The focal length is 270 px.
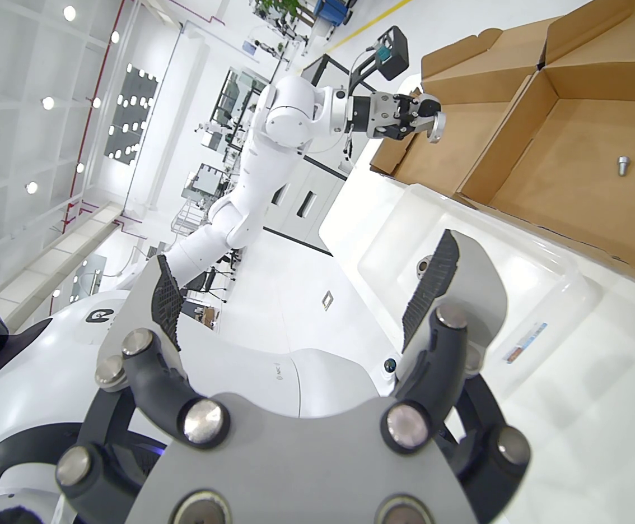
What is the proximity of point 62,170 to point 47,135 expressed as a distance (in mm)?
842

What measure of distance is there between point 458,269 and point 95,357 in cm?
42.5

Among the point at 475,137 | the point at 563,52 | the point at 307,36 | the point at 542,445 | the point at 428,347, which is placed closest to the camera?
the point at 428,347

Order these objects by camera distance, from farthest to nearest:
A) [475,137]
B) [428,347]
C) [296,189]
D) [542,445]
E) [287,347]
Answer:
[287,347], [296,189], [475,137], [542,445], [428,347]

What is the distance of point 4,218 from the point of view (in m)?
3.79

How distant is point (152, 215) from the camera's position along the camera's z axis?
5.70 meters

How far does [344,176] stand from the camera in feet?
3.71

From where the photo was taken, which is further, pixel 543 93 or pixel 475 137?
pixel 475 137

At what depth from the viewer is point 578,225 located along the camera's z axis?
0.33m

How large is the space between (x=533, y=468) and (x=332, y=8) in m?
4.40

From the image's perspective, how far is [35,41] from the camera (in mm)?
3041

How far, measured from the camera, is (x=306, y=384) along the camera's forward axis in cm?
50.0

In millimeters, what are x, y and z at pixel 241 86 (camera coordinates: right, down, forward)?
(-1478, -3270, 4686)

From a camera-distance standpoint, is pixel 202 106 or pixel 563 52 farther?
pixel 202 106

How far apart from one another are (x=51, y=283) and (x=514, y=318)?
20.940 feet

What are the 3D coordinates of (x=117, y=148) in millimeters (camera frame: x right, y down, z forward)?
(-4161, -2312, 5101)

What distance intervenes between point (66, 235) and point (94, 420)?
696.8 centimetres

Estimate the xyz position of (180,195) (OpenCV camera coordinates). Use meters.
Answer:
(-3.016, -1.406, 5.566)

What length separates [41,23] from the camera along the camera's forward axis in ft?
9.83

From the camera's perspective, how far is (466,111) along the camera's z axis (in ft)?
1.80

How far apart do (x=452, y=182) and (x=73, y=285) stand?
23.586ft

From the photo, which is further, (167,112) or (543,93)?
(167,112)

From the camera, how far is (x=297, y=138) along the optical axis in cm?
43.3
